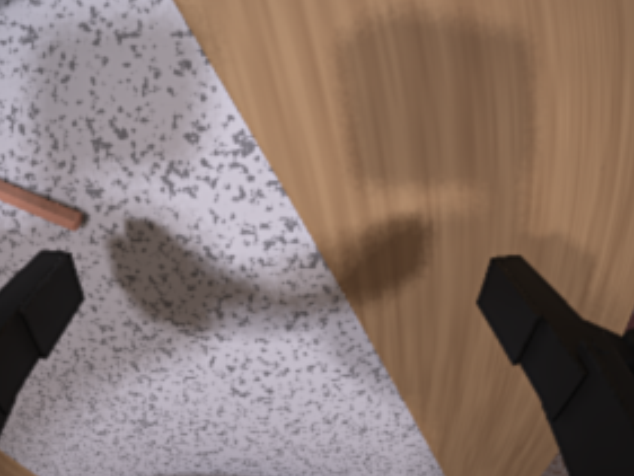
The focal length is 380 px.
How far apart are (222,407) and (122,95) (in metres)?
0.141

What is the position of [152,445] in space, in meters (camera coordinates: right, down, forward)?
(-0.090, 0.121, 0.182)

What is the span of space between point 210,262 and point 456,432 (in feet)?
0.613

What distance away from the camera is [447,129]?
110mm

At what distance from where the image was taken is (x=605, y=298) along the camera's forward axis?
166 millimetres

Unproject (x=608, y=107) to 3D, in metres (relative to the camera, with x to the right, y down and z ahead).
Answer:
(0.114, -0.047, 0.111)

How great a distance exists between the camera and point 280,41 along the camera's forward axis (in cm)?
9.2

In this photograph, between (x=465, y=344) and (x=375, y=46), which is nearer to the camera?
(x=375, y=46)

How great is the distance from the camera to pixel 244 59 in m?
0.093

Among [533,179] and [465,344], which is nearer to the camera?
[533,179]

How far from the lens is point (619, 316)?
0.178 m

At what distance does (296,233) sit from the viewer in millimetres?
121

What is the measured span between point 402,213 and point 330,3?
6.8 cm

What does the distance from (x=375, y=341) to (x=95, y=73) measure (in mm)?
140

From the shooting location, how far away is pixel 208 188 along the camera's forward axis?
110mm

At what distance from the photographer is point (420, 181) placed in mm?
118
